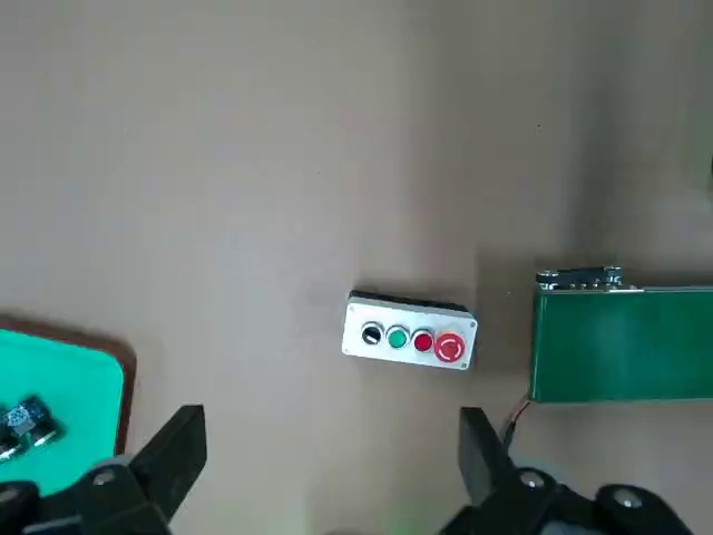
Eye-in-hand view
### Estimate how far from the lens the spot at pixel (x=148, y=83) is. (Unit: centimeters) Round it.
56 centimeters.

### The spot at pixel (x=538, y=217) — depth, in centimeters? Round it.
60 centimeters.

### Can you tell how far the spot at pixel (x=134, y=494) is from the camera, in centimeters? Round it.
9 centimeters.

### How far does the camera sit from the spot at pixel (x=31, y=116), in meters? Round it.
0.57 meters.

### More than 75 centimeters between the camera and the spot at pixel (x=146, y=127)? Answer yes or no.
No.

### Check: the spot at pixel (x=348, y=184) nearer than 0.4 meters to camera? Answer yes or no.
No.

